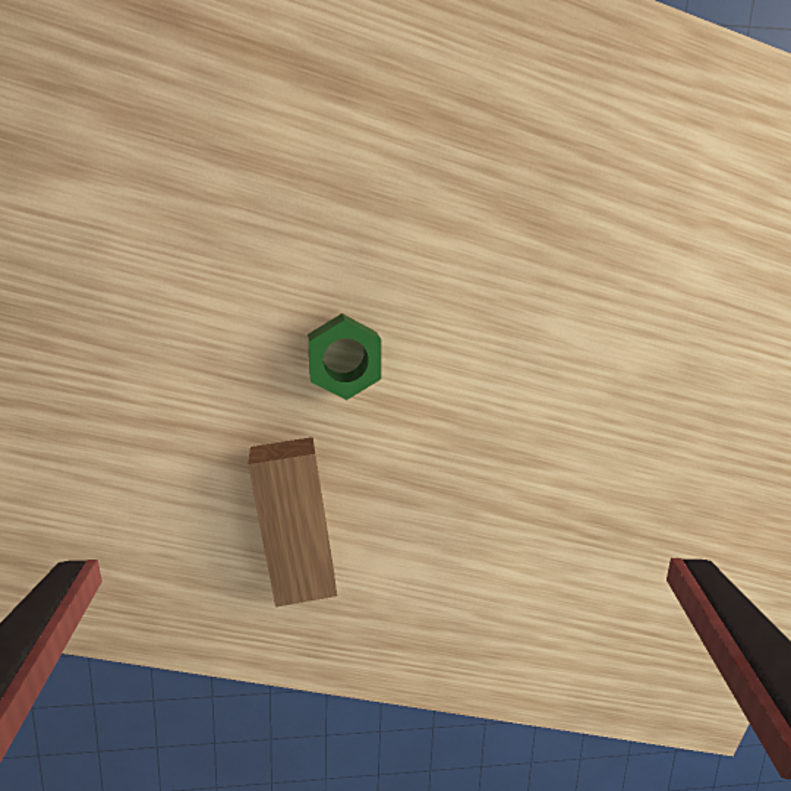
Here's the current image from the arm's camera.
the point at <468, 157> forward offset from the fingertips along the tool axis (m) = 0.176
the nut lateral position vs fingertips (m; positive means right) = -0.010
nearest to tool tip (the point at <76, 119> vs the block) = block
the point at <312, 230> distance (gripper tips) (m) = 0.168
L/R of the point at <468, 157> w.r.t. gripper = right
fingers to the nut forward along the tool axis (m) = 0.152
